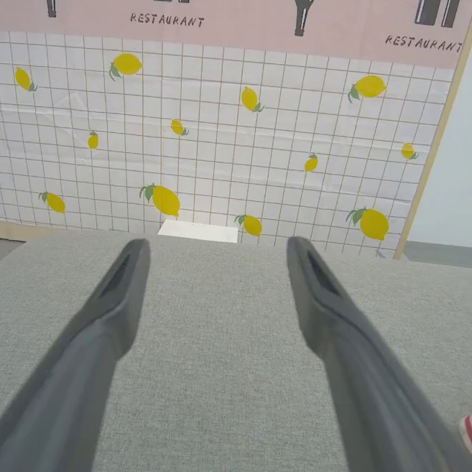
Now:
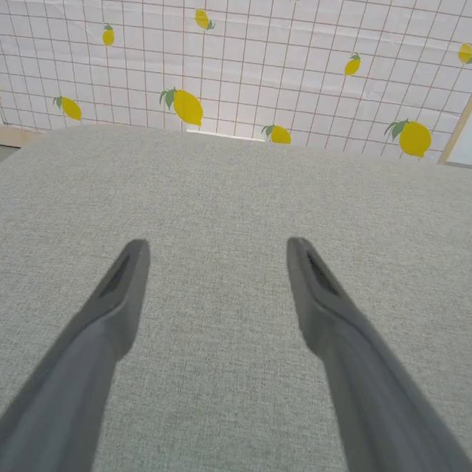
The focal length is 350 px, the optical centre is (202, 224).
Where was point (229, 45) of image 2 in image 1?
[202, 148]
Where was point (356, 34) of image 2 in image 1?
[311, 137]
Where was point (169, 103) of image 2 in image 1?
[148, 197]
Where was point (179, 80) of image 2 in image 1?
[158, 177]
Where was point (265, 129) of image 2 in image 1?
[238, 218]
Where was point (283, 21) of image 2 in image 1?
[248, 128]
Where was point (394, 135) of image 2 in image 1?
[355, 221]
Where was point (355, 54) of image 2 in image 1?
[313, 154]
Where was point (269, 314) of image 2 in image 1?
[228, 423]
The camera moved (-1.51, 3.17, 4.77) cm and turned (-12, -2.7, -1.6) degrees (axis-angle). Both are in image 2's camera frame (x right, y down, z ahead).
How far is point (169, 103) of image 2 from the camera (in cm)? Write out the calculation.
In image 1: (148, 197)
Lens distortion: small
Corrected for the turn = (148, 197) rotated by (12, 2.7, 1.6) degrees = (165, 120)
Shift in y = 120 - 103 = 17 px
Pixels from centre = 120 - 224 = -104 px
Depth = (focal length * move down - pixels from centre * move ahead) / shift = (350 * 3.17 - (-104) * 4.77) / 17 = (1109.5 - (-496.08)) / 17 = 1605.58 / 17 = 94.4 cm
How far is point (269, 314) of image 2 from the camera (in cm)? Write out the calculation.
In image 1: (228, 423)
Lens distortion: small
Corrected for the turn = (228, 423) rotated by (12, 2.7, 1.6) degrees = (238, 337)
Shift in x = 238 - 269 = -31 px
Pixels from centre = 238 - 202 = 36 px
Depth = (focal length * move right - pixels from centre * move ahead) / shift = (350 * (-1.51) - 36 * 4.77) / (-31) = (-528.5 - 171.72) / (-31) = -700.22 / (-31) = 22.6 cm
